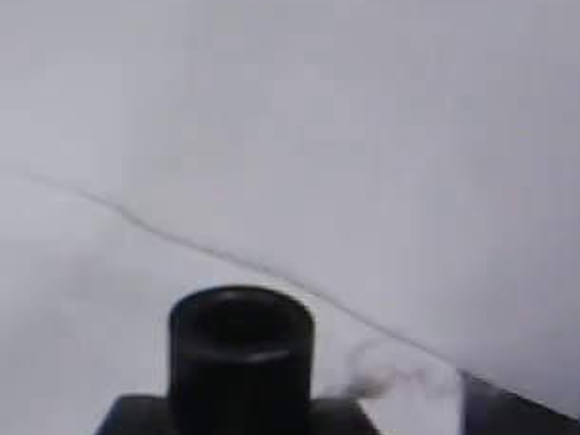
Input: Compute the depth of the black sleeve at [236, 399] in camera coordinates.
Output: About 10.5 centimetres.
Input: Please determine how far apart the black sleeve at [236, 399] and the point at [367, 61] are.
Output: Roughly 59.0 centimetres.
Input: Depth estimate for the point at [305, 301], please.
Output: 77.1 centimetres, roughly.
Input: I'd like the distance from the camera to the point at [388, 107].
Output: That's 69.0 centimetres.
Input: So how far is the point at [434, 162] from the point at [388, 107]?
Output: Somewhere around 5.4 centimetres.
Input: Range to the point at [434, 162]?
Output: I'd say 70.3 centimetres.
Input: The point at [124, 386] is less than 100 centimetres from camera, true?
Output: yep
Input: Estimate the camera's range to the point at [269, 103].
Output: Estimated at 70.9 centimetres.
